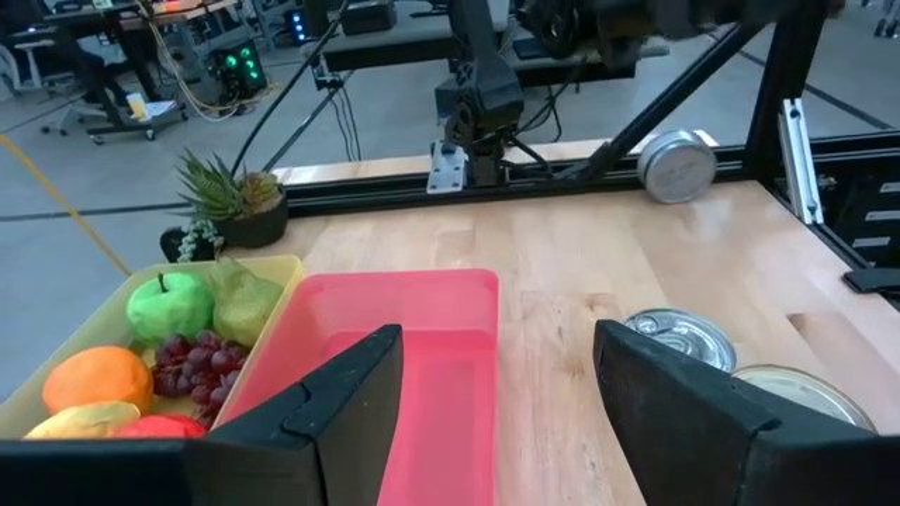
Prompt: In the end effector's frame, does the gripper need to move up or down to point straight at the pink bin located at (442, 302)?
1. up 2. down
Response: 2. down

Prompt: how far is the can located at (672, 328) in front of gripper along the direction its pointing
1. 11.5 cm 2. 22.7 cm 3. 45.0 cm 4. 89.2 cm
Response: 2. 22.7 cm

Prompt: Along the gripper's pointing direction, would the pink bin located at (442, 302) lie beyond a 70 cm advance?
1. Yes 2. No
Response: 2. No

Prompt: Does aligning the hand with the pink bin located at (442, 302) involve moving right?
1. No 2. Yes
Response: 1. No

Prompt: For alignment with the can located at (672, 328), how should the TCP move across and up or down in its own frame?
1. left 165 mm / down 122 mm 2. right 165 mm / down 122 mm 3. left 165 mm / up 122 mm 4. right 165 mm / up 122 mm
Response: 2. right 165 mm / down 122 mm

